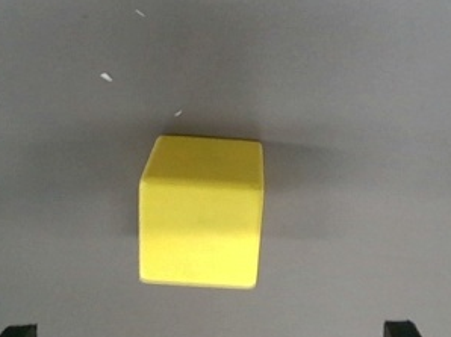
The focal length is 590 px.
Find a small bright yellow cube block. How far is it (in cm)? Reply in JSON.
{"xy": [202, 186], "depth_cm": 23.0}
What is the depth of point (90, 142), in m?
0.276
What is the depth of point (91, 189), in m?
0.285
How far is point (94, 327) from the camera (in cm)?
31.6
